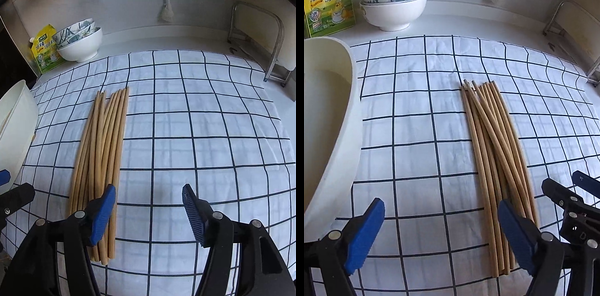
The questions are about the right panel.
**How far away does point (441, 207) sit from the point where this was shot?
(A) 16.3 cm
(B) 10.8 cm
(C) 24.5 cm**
(A) 16.3 cm

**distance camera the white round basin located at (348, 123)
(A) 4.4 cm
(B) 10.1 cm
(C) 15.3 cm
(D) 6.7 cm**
(B) 10.1 cm

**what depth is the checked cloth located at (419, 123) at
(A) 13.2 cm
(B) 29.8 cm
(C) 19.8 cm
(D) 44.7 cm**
(C) 19.8 cm

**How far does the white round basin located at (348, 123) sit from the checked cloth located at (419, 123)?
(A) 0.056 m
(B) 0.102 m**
(B) 0.102 m

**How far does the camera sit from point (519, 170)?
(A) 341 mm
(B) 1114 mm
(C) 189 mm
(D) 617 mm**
(C) 189 mm

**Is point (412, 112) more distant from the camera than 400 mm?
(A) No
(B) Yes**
(A) No

